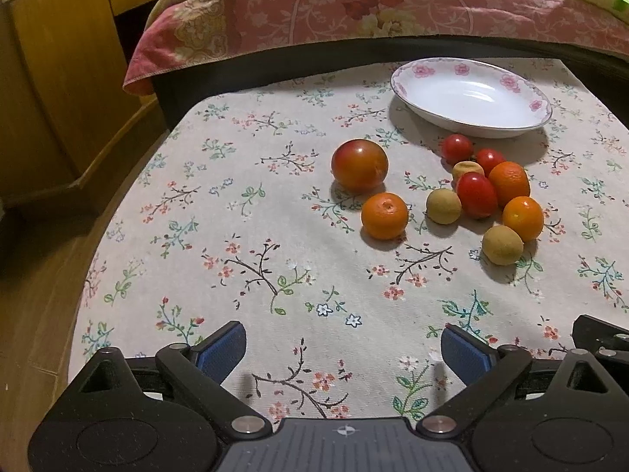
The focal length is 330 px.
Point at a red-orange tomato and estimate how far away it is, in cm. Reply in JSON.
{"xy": [359, 163], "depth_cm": 22.9}
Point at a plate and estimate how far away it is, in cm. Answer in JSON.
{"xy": [475, 98], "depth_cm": 33.8}
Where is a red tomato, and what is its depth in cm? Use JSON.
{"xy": [475, 190], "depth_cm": 21.5}
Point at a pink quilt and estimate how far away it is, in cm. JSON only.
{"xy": [314, 2], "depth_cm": 33.3}
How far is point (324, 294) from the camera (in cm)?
19.7
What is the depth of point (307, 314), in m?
0.189
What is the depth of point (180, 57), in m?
0.345
